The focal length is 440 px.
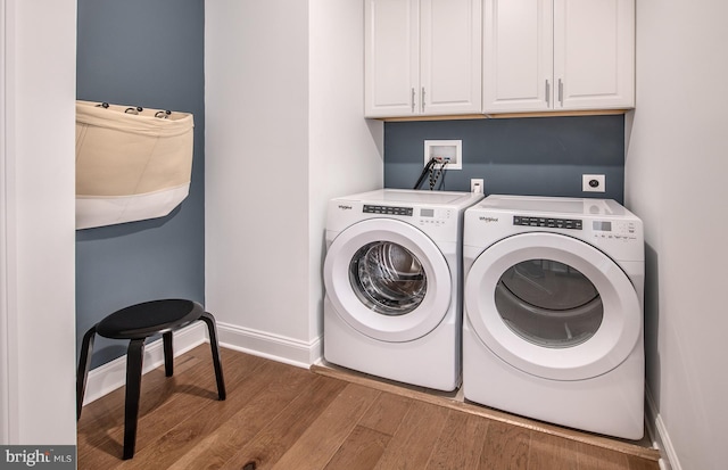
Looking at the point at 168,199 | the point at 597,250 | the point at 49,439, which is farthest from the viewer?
the point at 168,199

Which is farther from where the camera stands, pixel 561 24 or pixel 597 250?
pixel 561 24

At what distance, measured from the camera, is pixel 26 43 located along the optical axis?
1126mm

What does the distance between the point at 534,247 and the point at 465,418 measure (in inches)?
29.9

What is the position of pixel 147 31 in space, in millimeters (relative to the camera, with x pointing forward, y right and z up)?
(2070, -1013, 952)

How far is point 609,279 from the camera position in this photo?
1.61 meters

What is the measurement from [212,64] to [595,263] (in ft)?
7.00

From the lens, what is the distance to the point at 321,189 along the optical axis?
228cm

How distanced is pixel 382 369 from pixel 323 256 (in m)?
0.65

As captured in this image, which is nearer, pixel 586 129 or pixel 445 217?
pixel 445 217

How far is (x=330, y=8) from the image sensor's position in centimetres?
229

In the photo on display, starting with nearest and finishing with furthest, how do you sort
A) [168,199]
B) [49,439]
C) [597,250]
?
1. [49,439]
2. [597,250]
3. [168,199]

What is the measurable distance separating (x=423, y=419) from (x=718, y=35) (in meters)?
1.59

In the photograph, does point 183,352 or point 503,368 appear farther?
point 183,352

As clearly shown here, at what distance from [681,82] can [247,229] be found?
1.97 meters

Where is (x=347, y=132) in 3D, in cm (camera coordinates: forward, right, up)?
(251, -9, 58)

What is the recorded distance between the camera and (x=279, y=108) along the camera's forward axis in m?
2.23

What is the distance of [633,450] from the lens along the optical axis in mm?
1609

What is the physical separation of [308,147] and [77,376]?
1361mm

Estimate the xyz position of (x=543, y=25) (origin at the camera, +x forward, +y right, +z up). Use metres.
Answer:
(2.19, 0.89, 1.04)

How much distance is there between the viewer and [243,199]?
239 cm

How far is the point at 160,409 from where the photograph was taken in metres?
1.87

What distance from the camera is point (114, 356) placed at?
6.61ft
